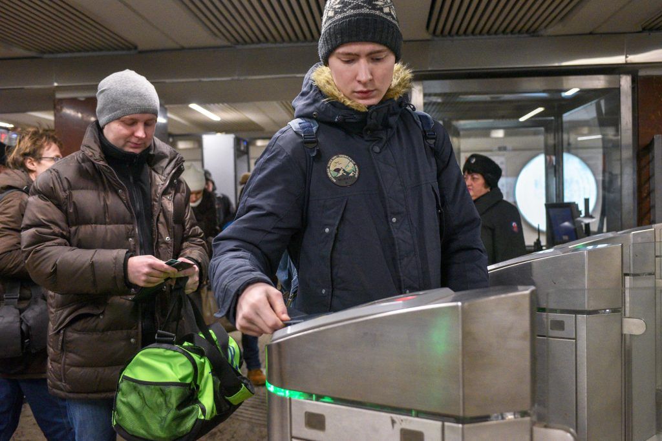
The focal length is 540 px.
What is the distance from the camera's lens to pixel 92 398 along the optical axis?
66.4 inches

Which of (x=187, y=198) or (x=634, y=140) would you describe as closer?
(x=187, y=198)

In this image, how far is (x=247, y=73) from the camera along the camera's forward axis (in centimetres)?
482

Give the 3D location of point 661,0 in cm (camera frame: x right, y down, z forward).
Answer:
(236, -157, 387)

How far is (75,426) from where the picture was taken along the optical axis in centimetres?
172

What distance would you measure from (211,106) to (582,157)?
5437 millimetres

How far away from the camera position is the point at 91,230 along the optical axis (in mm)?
1764

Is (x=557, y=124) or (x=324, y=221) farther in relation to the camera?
(x=557, y=124)

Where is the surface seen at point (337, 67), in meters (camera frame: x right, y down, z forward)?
(0.01, -0.34, 1.20)

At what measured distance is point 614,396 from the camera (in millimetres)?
1207

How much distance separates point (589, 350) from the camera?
1219mm

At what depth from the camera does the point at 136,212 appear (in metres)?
1.85

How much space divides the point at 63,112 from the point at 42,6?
1378 millimetres

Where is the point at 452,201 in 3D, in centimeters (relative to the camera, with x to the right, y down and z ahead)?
(29, -5, 128)

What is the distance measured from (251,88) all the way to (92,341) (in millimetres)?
3735

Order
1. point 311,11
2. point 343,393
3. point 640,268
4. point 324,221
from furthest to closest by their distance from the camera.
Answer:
point 311,11
point 640,268
point 324,221
point 343,393

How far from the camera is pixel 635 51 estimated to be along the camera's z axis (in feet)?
14.7

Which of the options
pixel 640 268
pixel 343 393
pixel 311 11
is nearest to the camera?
pixel 343 393

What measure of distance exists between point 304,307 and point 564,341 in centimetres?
59

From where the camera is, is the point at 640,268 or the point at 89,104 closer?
the point at 640,268

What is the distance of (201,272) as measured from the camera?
1.99 meters

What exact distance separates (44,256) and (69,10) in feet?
9.67

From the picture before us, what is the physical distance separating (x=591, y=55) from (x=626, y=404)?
403cm
